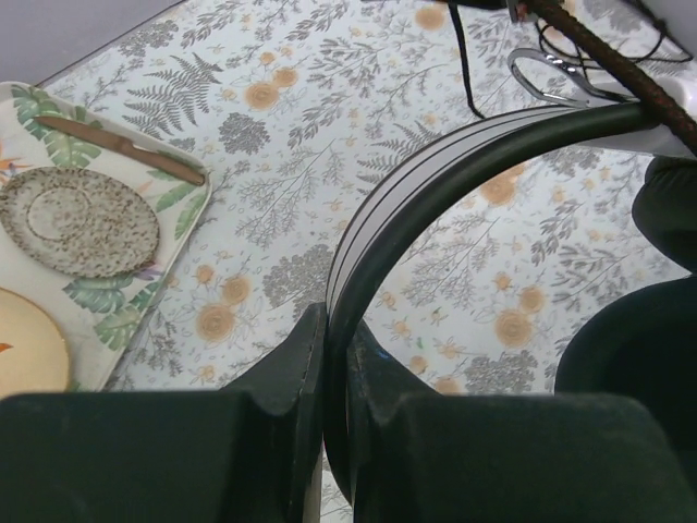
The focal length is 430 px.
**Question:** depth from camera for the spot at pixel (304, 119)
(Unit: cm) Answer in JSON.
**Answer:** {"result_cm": 53.2}

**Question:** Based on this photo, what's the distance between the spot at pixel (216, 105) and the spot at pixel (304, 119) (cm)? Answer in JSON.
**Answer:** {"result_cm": 11.1}

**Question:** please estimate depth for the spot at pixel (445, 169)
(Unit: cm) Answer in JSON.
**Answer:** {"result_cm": 10.5}

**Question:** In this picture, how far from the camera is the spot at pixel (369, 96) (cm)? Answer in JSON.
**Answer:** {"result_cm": 54.8}

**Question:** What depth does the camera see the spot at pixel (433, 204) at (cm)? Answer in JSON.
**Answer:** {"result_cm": 10.2}

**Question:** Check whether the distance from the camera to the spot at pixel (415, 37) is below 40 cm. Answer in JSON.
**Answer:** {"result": false}

